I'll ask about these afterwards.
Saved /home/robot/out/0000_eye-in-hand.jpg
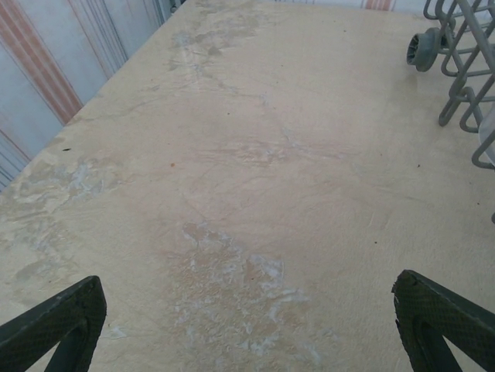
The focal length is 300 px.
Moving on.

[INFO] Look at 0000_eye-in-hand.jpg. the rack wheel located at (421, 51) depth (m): 0.26
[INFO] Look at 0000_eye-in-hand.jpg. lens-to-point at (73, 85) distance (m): 0.34
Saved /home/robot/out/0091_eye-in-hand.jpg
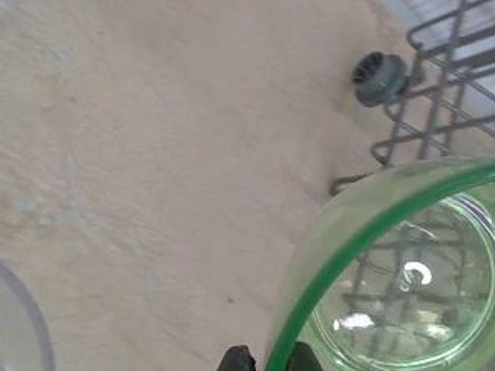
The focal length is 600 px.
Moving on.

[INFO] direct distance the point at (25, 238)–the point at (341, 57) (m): 0.23
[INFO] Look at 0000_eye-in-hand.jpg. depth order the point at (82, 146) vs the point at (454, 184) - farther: point at (82, 146)
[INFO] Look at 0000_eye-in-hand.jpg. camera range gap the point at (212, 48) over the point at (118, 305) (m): 0.16
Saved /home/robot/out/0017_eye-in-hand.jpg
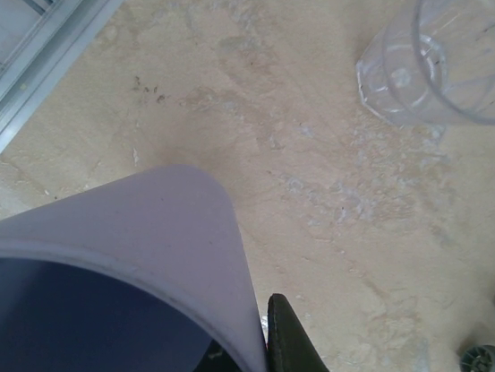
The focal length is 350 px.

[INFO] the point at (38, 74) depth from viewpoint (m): 0.23
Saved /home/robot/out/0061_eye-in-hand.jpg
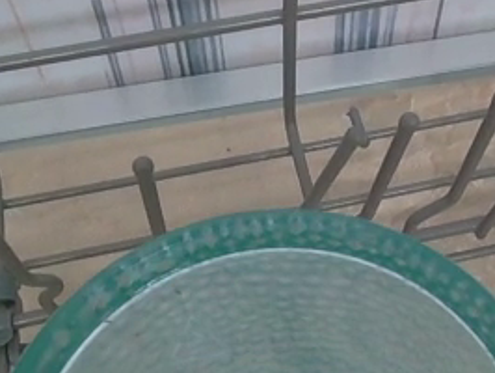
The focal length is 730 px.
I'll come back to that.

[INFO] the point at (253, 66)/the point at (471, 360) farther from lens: point at (253, 66)
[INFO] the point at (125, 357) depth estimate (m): 0.08
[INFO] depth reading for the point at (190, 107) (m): 0.35
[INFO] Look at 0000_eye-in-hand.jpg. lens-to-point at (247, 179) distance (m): 0.23
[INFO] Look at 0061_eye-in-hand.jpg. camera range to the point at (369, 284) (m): 0.08
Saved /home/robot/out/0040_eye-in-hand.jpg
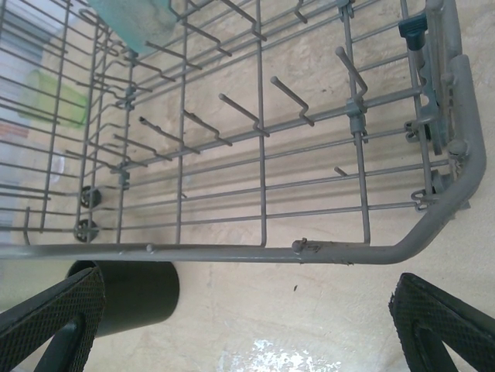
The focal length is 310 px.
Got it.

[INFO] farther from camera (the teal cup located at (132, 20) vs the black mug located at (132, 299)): teal cup
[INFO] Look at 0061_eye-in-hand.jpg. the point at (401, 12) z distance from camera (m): 0.35
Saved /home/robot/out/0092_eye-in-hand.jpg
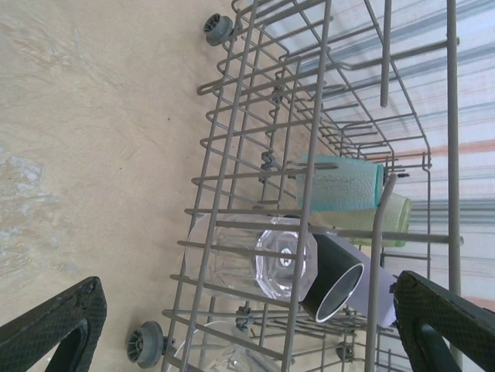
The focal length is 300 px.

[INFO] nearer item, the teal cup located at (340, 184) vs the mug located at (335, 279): mug
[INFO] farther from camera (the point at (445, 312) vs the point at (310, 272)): point at (310, 272)
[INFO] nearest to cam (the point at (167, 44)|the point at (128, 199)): point at (128, 199)
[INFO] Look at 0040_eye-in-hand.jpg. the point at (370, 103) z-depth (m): 0.26
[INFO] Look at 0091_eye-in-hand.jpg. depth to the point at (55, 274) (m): 0.26
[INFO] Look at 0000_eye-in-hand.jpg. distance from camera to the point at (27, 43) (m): 0.28
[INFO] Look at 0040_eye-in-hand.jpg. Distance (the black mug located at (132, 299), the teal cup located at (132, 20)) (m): 0.32
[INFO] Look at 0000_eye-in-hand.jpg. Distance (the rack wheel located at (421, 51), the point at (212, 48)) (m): 0.21
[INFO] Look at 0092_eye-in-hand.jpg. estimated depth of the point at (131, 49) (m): 0.28
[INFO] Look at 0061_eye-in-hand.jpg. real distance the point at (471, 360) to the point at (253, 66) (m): 0.29
